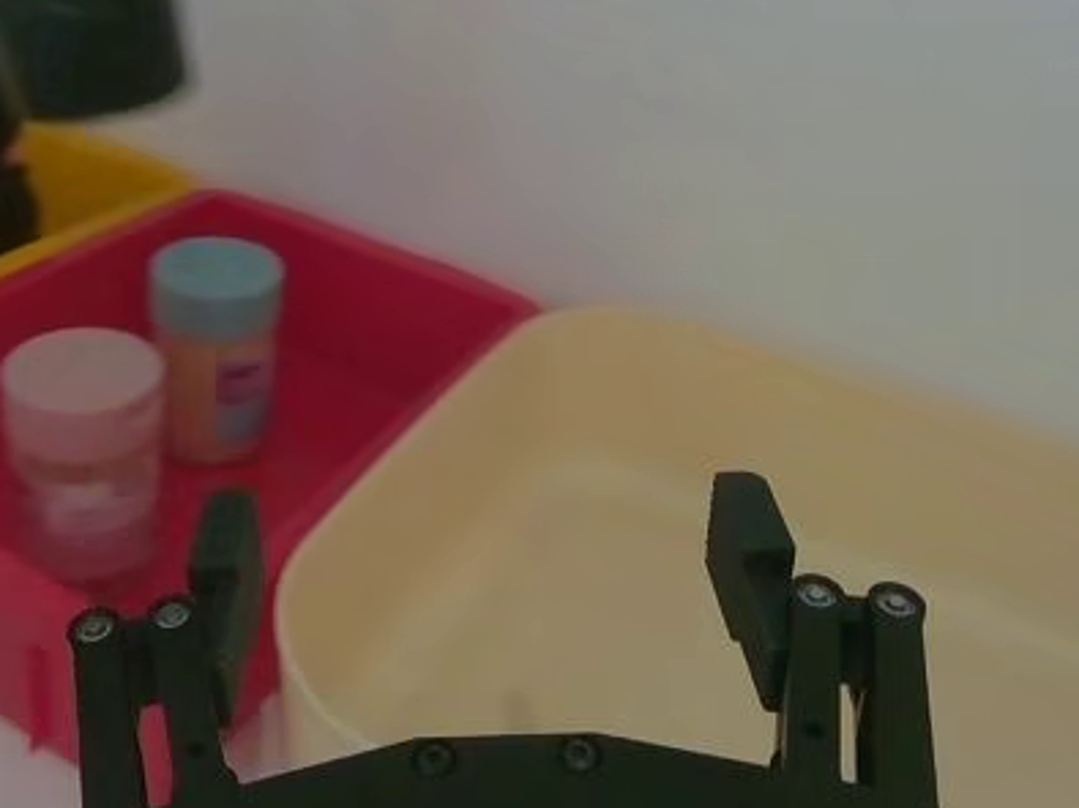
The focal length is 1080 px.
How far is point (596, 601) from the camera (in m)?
0.40
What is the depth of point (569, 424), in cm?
45.6
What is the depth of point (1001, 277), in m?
0.39
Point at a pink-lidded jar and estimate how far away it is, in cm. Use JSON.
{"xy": [80, 388], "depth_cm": 33.6}
